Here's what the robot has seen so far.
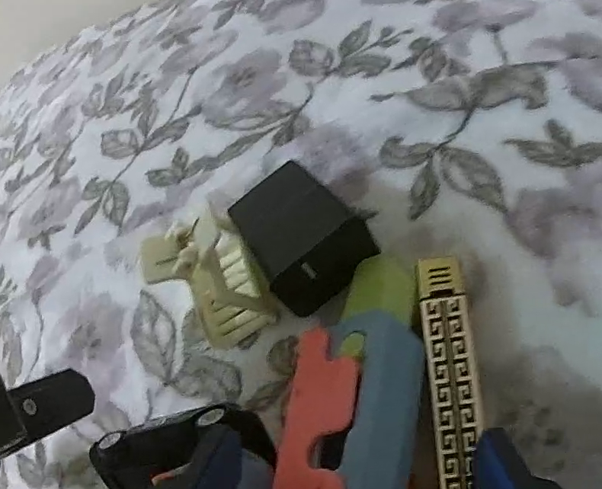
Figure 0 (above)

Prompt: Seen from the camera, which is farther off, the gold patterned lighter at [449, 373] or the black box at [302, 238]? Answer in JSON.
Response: {"estimate": "black box"}

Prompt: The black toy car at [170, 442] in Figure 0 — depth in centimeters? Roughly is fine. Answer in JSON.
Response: {"estimate_cm": 15}

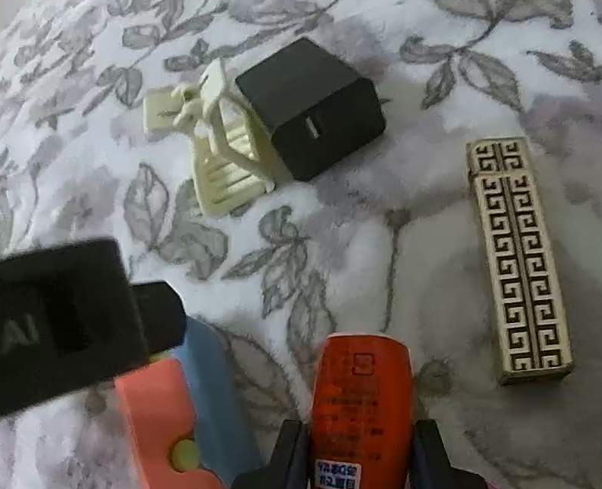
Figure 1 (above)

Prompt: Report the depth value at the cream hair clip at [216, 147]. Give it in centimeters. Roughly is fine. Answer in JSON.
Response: {"estimate_cm": 17}

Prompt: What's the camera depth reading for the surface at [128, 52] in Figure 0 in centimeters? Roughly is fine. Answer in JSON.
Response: {"estimate_cm": 41}

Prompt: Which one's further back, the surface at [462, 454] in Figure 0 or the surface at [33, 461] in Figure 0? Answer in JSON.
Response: {"estimate": "surface at [33, 461] in Figure 0"}

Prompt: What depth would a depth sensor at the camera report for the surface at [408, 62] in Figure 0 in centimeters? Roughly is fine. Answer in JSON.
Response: {"estimate_cm": 24}

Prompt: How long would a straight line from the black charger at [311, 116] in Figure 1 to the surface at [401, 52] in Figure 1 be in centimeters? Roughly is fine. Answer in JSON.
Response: {"estimate_cm": 7}

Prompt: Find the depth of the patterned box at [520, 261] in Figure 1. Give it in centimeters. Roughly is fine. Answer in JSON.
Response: {"estimate_cm": 12}

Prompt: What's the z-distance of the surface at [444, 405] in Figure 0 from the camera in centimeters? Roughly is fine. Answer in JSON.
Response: {"estimate_cm": 13}

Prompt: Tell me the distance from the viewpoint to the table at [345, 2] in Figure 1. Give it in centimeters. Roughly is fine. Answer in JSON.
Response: {"estimate_cm": 24}

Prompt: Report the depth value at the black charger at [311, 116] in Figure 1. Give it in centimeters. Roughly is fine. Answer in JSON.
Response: {"estimate_cm": 16}

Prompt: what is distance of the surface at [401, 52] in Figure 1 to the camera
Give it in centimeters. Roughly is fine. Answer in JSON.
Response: {"estimate_cm": 20}

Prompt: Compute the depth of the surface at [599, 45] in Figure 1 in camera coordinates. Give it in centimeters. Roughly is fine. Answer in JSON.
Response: {"estimate_cm": 17}

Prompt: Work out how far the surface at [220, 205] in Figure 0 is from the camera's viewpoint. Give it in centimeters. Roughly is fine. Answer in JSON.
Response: {"estimate_cm": 22}

